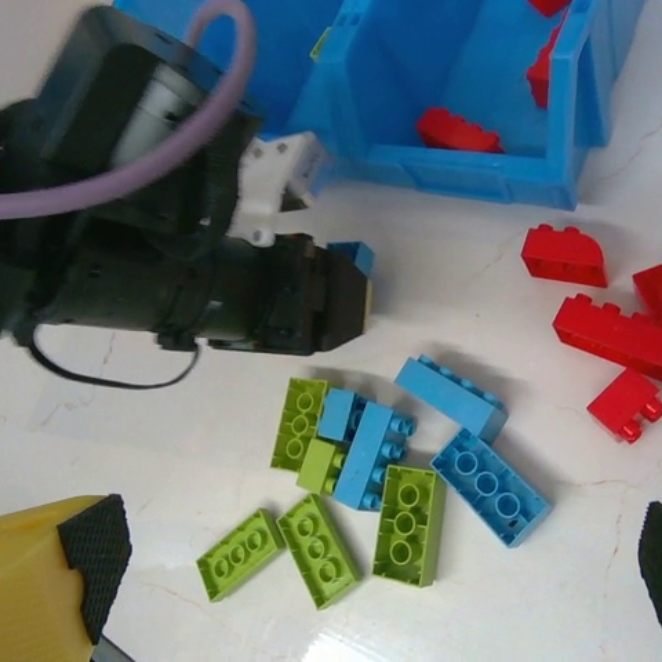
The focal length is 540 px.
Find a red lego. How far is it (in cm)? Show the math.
Location: (567, 255)
Edges: (524, 247), (603, 259)
Span in the image = √((603 − 524)² + (259 − 247)²) = 80 px
True span ≈ 4.5 cm
Depth = focal length × true span ÷ span in the image = 540 × 4.5 ÷ 80 = 30.4 cm
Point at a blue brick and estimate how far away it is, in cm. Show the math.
Location: (504, 499)
Edges: (470, 507), (509, 468)
Span in the image = √((509 − 470)² + (507 − 468)²) = 55 px
True span ≈ 3.1 cm
Depth = focal length × true span ÷ span in the image = 540 × 3.1 ÷ 55 = 30.4 cm
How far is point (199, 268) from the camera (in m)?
0.254
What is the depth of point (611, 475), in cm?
29.2
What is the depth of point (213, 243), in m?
0.228
